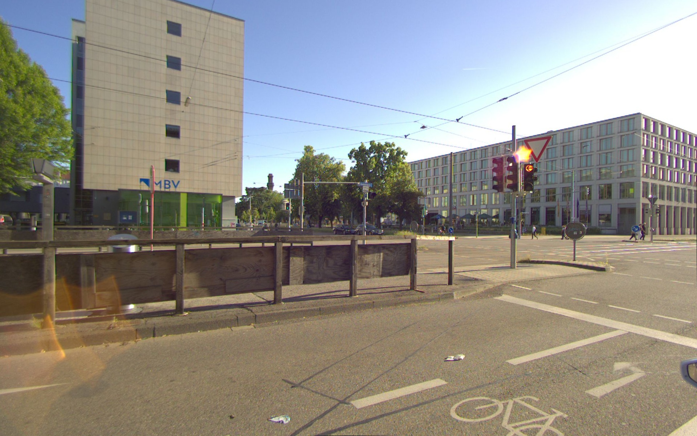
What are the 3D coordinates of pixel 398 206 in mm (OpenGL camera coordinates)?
(7906, 2344, -60514)

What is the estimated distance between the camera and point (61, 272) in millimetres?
4419

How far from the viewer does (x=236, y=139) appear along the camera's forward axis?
3886 cm

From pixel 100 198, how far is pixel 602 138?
289 feet

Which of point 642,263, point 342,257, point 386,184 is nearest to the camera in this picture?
point 342,257

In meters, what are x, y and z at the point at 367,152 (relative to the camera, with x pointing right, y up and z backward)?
(3.21, 12.63, -68.58)

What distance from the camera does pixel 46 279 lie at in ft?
14.0

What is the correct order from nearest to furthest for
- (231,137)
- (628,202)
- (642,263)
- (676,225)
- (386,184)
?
(642,263), (231,137), (386,184), (628,202), (676,225)

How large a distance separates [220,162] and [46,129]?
584 inches

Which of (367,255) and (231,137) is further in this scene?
(231,137)

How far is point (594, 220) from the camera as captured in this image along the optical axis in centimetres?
7604

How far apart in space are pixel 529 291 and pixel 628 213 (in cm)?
8158

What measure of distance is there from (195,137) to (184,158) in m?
2.43

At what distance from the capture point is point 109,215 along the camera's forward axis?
33451mm

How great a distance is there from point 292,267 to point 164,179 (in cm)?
3459

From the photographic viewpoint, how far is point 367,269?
21.9 ft

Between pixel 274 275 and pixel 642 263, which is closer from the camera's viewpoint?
pixel 274 275

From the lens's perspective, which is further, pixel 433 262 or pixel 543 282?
pixel 433 262

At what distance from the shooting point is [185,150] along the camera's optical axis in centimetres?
3633

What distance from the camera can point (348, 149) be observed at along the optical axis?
66.5 m

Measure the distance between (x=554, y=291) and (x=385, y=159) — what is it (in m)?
60.8

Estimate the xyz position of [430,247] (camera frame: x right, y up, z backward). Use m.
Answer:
(4.31, -1.42, -19.47)

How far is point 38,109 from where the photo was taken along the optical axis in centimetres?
2563
